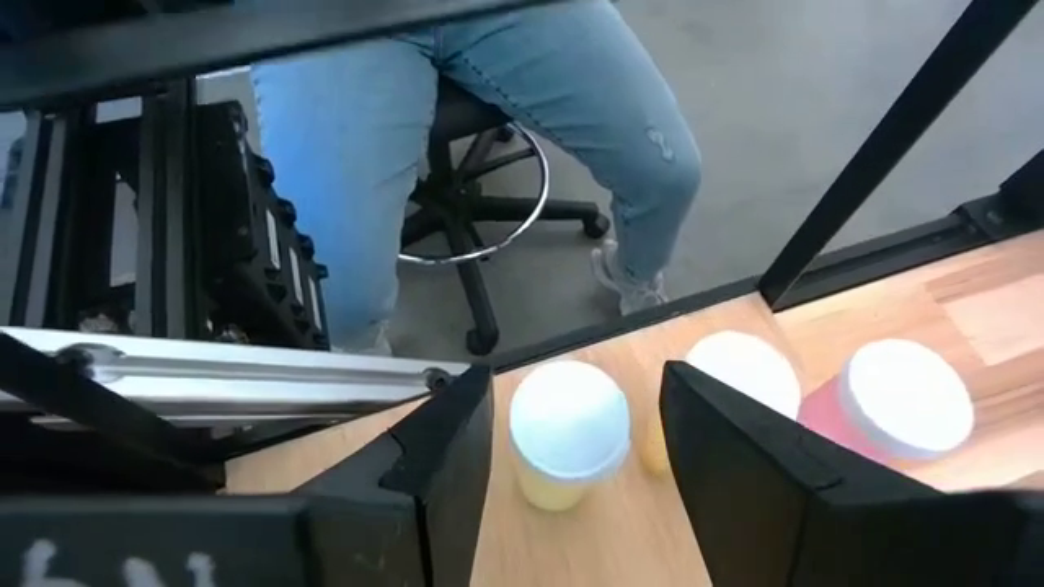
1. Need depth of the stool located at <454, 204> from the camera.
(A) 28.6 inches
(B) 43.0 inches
B
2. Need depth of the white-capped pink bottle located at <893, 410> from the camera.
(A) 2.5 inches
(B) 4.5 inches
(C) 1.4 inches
B
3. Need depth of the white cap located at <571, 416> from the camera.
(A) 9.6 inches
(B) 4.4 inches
B
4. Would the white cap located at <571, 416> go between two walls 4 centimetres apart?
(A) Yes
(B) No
A
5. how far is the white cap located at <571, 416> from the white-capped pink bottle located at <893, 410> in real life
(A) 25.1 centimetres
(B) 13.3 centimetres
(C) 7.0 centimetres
C
